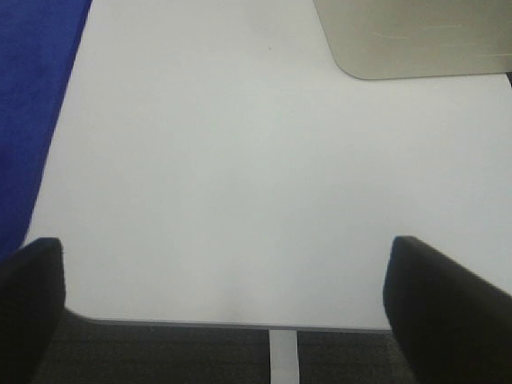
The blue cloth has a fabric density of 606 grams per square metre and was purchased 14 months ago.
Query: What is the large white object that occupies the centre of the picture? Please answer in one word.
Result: Table
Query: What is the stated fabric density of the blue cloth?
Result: The stated fabric density of the blue cloth is 606 grams per square metre.
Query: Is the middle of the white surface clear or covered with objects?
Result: The middle of the white surface is clear.
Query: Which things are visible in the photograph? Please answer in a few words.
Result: White table, blue cloth, greyish-beige panel, dark gripper fingers, dark floor
Query: distance from fingertips to the towel @ <0, 96>?
Result: 35.6 centimetres
